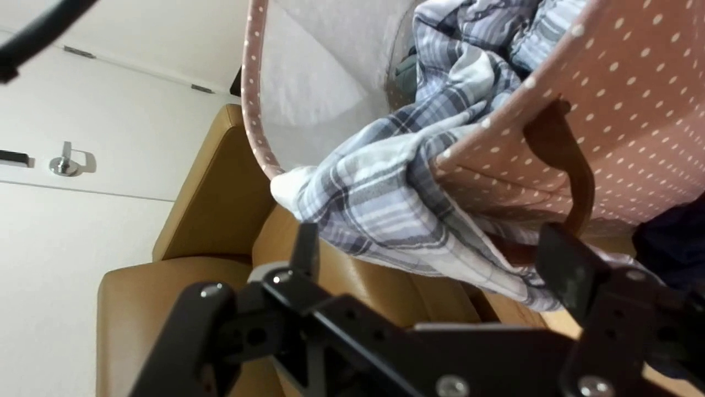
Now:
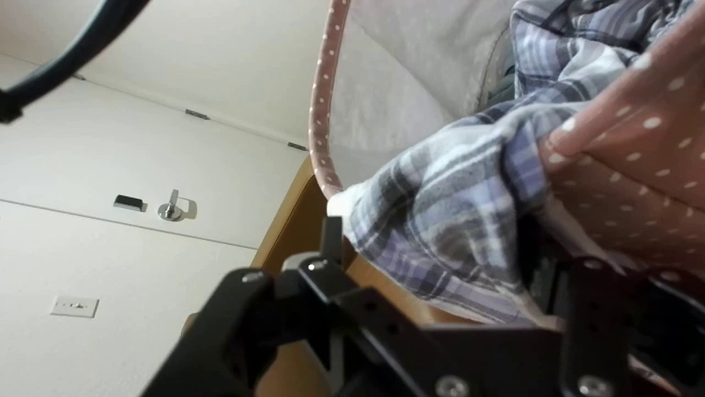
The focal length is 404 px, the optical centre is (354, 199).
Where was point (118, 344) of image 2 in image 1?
[28, 311]
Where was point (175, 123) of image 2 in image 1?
[56, 64]
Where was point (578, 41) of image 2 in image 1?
[463, 45]
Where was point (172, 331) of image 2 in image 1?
[87, 290]
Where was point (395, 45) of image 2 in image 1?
[314, 25]
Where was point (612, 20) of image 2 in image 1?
[487, 30]
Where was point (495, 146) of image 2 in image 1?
[403, 167]
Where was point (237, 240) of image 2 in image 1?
[149, 193]
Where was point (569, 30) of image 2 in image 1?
[457, 29]
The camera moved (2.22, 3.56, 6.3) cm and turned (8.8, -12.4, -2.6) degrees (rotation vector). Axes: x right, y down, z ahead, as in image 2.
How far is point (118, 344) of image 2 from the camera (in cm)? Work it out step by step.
Same point in image 1: (28, 311)
Lens distortion: small
With the camera's turn undone = (28, 311) rotated by (-8.8, 12.4, 2.6) degrees = (136, 349)
Shift in x = 136 − 118 = 18 px
Pixels from centre = 136 − 354 = -218 px
Depth = (focal length × move right − pixels from centre × move ahead) ÷ shift = (404 × 2.22 − (-218) × 6.3) ÷ 18 = (896.88 − (-1373.4)) ÷ 18 = 2270.28 ÷ 18 = 126.1 cm
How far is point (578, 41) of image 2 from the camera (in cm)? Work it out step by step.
Same point in image 1: (463, 45)
Lens distortion: small
With the camera's turn undone = (463, 45) rotated by (-8.8, 12.4, 2.6) degrees = (563, 110)
Shift in y = 110 − 41 = 69 px
Pixels from centre = 110 − 199 = -89 px
Depth = (focal length × move down − pixels from centre × move ahead) ÷ shift = (404 × 3.56 − (-89) × 6.3) ÷ 69 = (1438.24 − (-560.7)) ÷ 69 = 1998.94 ÷ 69 = 29.0 cm
